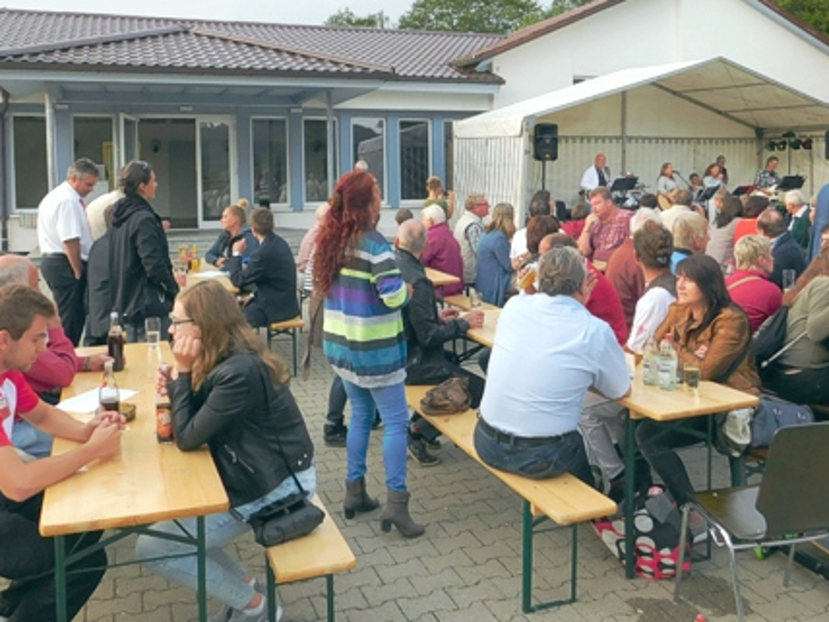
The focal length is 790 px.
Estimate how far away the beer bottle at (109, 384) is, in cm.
300.7
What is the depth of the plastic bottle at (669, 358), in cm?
350.6
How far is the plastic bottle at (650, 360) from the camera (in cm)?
356.4
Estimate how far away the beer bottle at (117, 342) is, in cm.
392.0
